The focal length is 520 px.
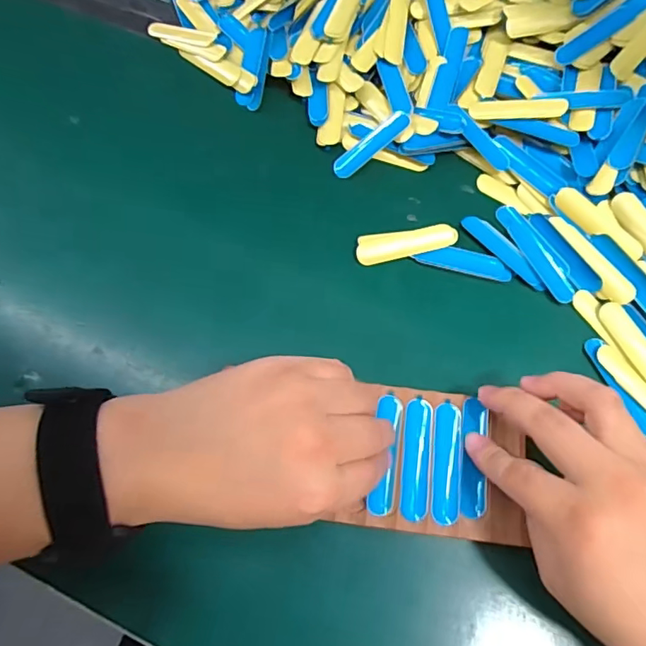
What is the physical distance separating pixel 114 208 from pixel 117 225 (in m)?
0.013

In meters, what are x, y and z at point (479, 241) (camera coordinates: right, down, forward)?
(0.101, -0.053, 0.334)

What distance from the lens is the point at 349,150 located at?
358mm

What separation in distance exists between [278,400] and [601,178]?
0.852 ft

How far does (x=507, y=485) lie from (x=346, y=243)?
0.173m

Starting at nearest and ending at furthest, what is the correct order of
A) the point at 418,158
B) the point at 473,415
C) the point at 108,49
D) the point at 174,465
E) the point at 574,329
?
the point at 174,465
the point at 473,415
the point at 574,329
the point at 418,158
the point at 108,49

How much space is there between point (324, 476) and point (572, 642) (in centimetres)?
17.5

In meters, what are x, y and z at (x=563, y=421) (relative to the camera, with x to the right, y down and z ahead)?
(0.109, 0.045, 0.234)

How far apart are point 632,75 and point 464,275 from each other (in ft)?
0.590

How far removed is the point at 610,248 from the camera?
1.048 ft

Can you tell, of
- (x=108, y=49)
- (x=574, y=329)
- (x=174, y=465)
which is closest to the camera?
(x=174, y=465)

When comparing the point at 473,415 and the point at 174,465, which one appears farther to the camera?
the point at 473,415

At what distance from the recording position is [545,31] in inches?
14.39

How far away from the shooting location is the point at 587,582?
0.206m

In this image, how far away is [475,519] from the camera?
26.4 centimetres

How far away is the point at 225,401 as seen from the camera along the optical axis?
0.695 feet

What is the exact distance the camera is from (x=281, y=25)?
38.0 cm

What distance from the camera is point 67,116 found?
36.4cm

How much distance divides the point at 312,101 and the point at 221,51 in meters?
0.080

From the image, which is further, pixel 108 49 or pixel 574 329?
pixel 108 49

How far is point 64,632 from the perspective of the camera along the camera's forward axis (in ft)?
3.207

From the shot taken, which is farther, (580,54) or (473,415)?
(580,54)

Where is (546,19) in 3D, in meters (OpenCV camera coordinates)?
(0.157, -0.213, 0.363)
